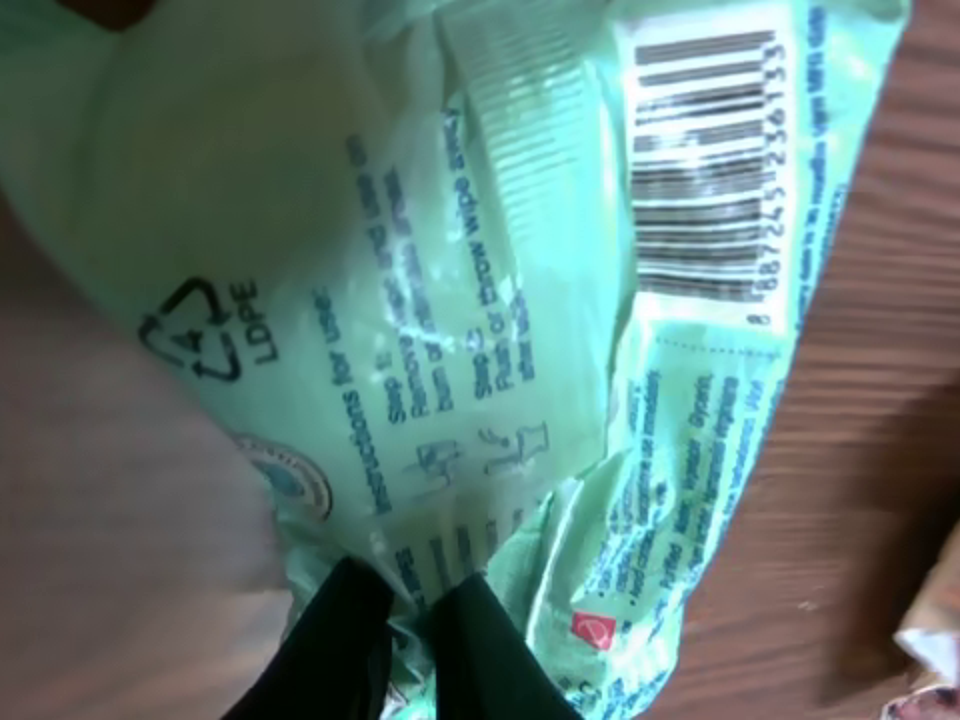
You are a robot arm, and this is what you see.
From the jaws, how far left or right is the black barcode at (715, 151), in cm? right: 4.2 centimetres
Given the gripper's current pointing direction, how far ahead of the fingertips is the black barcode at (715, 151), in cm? about 1.5 centimetres
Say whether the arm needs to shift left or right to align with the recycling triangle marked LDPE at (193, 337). left
